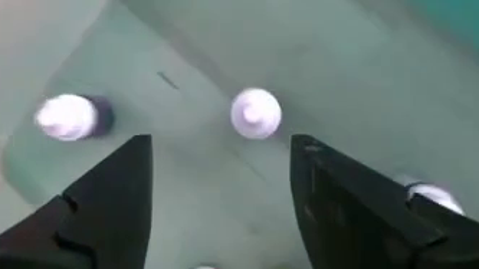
> remaining TCP advance to the bottle seen at (74, 117)?
Approx. 5.8 cm.
> Tell me how much farther the gripper must advance to line up with the white cap seen at (255, 108).
Approx. 4.6 cm.
> Exercise: find the lateral displacement from the fingertips to the bottle seen at (74, 117).
Left by 4.9 cm.
> Would lining up on the white cap seen at (255, 108) mean heading right? True or false?
True.
